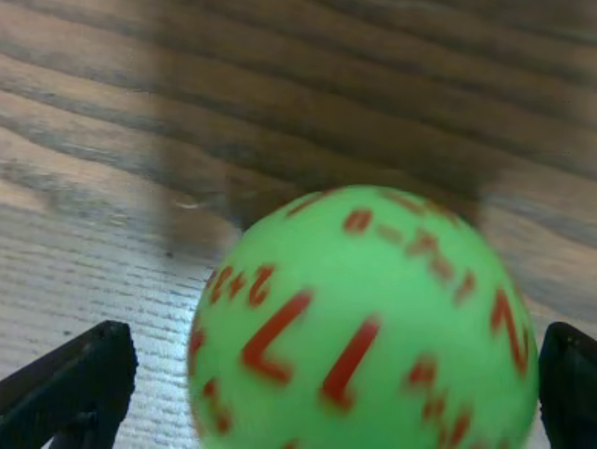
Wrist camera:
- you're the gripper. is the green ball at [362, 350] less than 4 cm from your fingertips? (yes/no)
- Yes
